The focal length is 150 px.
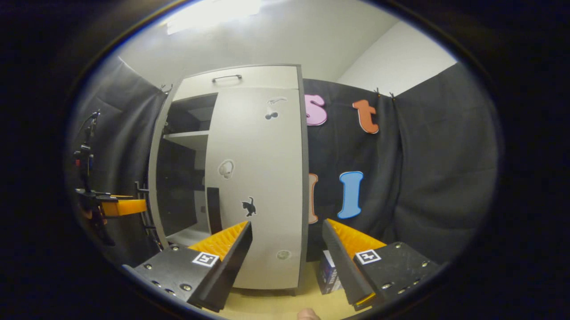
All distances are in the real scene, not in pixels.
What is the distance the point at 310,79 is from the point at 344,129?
504 mm

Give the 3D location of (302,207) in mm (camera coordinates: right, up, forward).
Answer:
(50, -145, 391)

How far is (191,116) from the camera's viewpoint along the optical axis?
575 millimetres

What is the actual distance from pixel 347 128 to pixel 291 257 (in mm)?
808

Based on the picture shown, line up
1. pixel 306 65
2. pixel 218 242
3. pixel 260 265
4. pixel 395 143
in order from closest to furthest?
1. pixel 218 242
2. pixel 260 265
3. pixel 395 143
4. pixel 306 65

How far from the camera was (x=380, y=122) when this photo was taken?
76.4cm

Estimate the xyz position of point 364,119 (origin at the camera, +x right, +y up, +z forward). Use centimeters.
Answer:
(50.9, 31.5, 78.1)

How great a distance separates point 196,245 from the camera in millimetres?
82

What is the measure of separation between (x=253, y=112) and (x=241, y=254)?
42.0 cm

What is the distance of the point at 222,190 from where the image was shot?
1.262ft

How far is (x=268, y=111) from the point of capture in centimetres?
41.9

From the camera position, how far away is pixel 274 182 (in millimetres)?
396

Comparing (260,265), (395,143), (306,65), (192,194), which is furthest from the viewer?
(306,65)

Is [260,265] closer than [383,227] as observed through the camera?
Yes

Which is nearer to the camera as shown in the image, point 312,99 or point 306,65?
point 312,99

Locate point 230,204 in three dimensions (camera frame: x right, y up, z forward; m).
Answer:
(-0.160, -0.139, 0.382)

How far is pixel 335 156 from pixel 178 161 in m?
0.808

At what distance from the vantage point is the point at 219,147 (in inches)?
15.69

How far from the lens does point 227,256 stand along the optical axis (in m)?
0.077

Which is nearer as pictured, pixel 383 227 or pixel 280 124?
pixel 280 124

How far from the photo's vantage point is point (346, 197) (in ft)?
2.520

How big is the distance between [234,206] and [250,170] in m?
0.130

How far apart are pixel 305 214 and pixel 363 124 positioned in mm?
734
